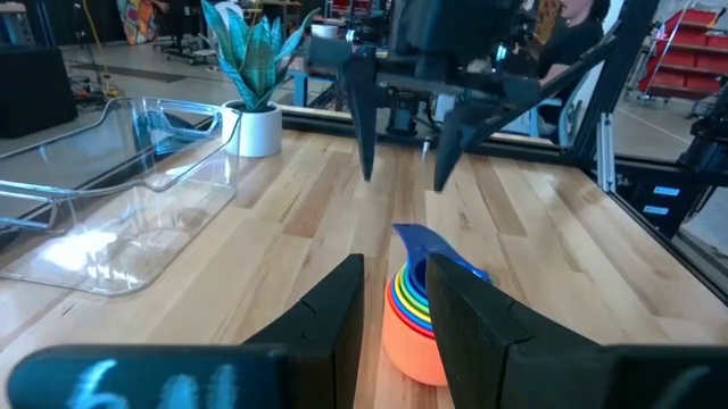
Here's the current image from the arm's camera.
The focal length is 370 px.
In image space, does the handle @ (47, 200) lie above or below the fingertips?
Above.
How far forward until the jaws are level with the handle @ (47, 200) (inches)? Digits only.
5.8
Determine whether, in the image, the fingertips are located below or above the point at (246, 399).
Above.
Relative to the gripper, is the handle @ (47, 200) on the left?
Yes.
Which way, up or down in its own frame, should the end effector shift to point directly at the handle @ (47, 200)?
down
